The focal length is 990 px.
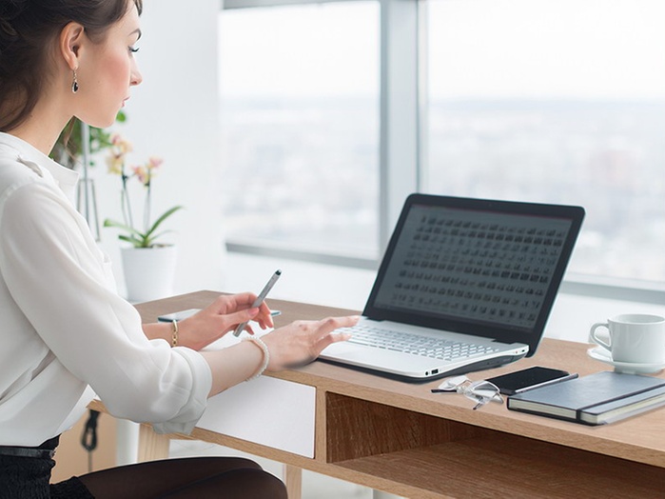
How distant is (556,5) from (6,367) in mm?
2572

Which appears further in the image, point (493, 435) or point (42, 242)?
point (493, 435)

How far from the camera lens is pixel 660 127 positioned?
3.11 meters

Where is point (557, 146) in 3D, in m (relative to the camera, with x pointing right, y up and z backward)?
(0.76, 0.35, -3.39)

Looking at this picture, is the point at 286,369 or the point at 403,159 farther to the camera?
the point at 403,159

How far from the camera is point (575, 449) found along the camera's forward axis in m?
1.55

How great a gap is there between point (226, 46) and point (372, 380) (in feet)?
10.4

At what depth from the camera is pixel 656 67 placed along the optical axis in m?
3.11

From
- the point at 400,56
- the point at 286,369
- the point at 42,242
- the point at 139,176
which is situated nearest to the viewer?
the point at 42,242

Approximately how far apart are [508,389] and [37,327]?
0.63 meters

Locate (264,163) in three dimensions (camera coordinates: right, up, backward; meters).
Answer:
(-0.29, 0.37, -4.25)

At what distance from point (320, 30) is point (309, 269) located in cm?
98

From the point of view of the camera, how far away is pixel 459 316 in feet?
5.37

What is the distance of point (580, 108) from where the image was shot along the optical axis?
3319 millimetres

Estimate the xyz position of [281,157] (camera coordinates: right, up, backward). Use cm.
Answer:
(-22, 39, -420)

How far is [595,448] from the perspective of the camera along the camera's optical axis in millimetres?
1164

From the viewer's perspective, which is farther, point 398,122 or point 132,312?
point 398,122

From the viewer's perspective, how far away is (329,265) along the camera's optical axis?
4056 millimetres

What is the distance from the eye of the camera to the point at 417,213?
69.8 inches

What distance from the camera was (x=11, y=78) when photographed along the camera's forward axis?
4.55ft

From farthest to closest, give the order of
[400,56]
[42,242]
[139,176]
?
[400,56], [139,176], [42,242]

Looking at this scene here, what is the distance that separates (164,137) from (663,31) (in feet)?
5.82

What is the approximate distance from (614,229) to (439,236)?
1.72m
